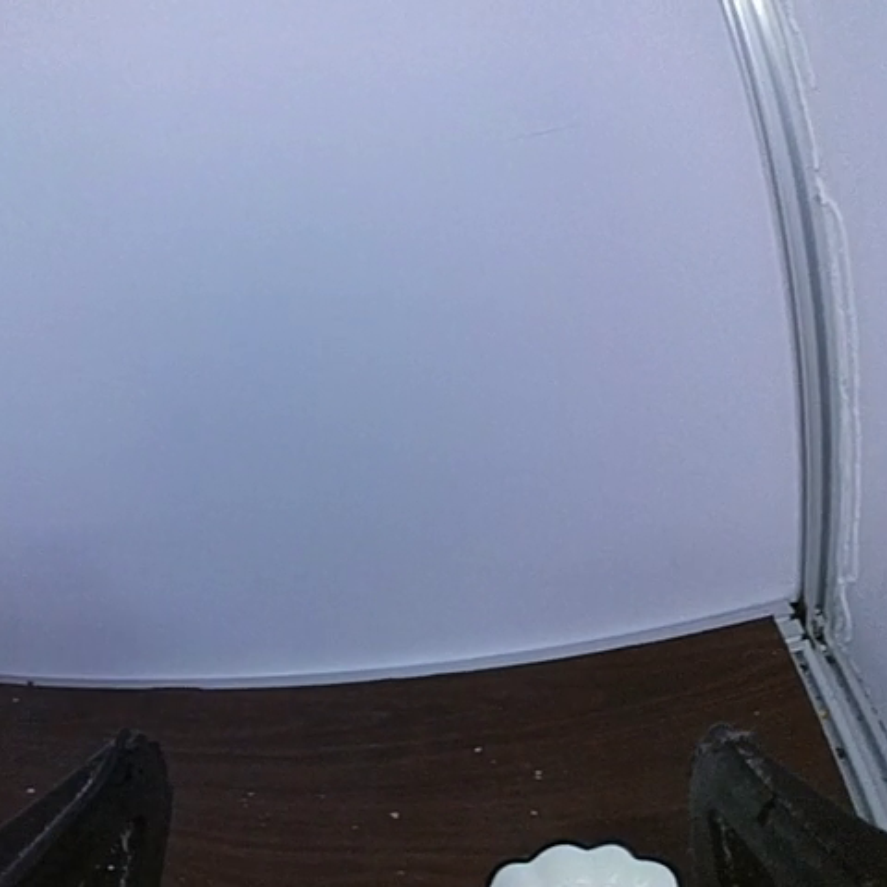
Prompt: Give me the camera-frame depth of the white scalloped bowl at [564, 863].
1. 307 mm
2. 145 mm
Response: 1

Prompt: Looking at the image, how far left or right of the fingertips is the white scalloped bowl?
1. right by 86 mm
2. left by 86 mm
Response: 1

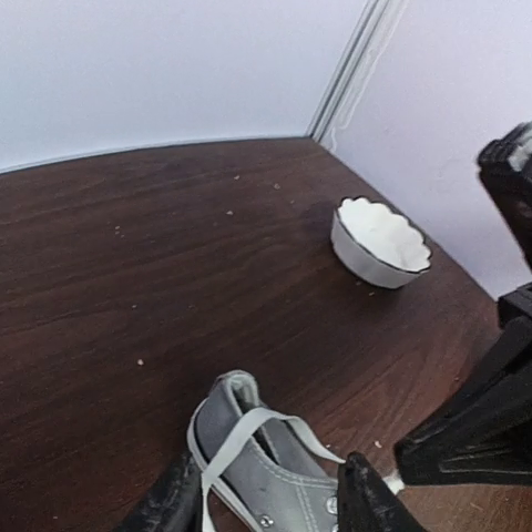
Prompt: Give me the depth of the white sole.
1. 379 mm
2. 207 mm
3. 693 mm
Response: 2

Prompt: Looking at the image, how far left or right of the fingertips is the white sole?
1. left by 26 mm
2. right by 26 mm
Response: 1

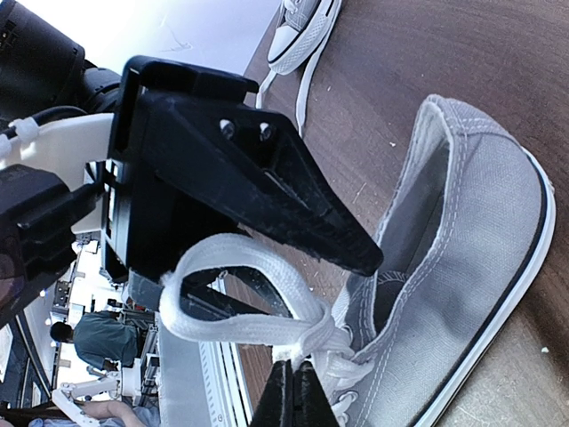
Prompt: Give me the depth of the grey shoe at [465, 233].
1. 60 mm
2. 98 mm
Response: 2

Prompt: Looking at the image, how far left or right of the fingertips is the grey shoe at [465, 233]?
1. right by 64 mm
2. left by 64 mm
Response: 1

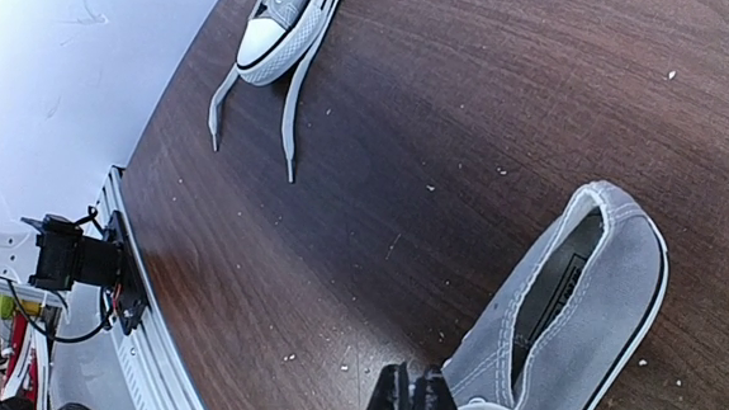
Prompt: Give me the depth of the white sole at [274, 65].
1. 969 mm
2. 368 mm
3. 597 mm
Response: 2

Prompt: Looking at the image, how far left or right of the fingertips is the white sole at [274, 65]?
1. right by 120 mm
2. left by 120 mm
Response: 2

